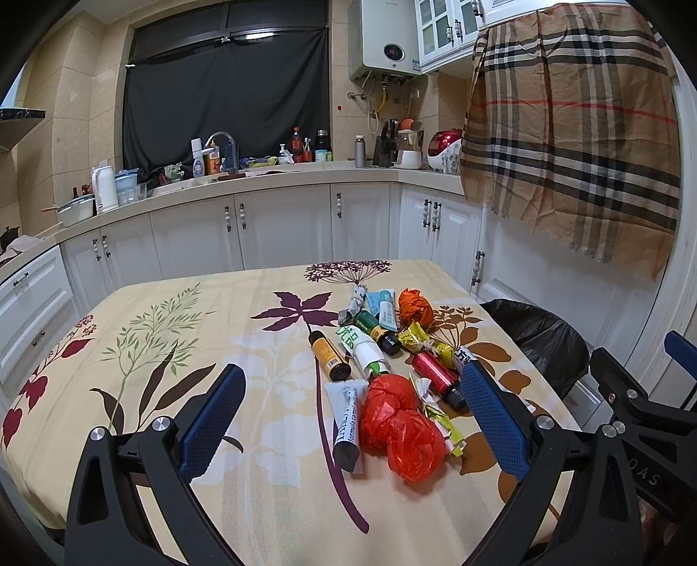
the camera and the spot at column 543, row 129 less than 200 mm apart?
nope
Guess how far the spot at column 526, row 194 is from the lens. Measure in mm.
500 mm
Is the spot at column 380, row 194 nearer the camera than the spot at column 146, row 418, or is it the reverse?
the spot at column 146, row 418
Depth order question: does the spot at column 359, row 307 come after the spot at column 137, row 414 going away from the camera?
yep
